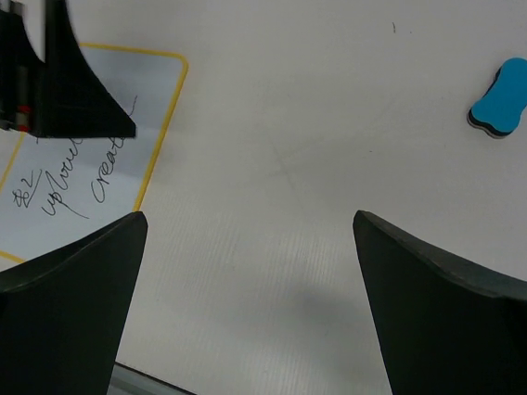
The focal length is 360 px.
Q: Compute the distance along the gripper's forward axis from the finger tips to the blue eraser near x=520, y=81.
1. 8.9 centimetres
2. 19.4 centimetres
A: 2
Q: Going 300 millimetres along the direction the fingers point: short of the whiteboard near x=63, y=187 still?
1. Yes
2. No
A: 2
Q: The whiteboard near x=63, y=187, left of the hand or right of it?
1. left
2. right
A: 1
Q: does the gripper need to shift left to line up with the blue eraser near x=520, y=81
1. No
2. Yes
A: 1
